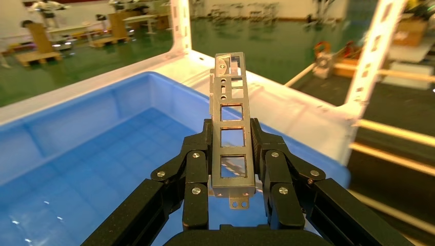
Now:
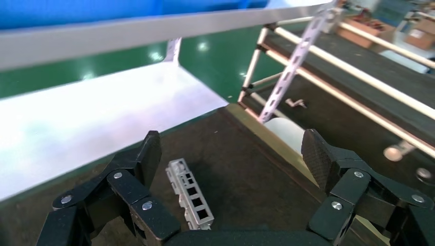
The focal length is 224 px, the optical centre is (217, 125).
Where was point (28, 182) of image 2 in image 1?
out of view
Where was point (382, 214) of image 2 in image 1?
on the gripper
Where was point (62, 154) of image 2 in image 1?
out of view
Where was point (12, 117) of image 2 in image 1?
out of view
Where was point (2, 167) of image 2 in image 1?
out of view
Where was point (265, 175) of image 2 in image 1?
out of view
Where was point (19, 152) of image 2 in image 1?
out of view
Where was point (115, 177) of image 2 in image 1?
on the gripper
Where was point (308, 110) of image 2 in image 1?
hidden
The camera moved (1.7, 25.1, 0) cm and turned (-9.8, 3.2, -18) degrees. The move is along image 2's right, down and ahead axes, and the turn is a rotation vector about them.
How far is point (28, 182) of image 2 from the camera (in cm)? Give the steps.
Match in image 1: out of view, so can't triangulate
Estimated depth ≈ 39.2 cm
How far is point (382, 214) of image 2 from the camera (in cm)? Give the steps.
Match in image 1: it moves with the camera, so can't triangulate
Estimated depth ≈ 9.9 cm
